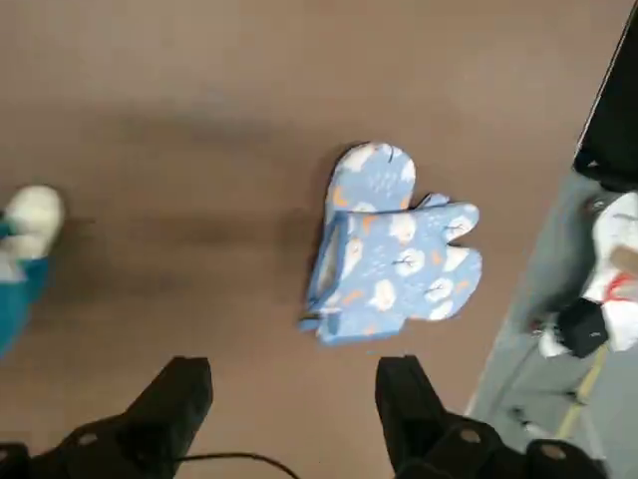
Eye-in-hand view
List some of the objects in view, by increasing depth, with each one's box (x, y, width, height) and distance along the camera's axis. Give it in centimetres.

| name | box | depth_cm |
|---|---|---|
| teal and white object | [0, 186, 64, 170] | 32.7 |
| blue oven mitt | [299, 143, 181, 201] | 42.7 |
| teal and white object | [300, 144, 181, 201] | 47.2 |
| black monitor | [574, 2, 64, 190] | 103.7 |

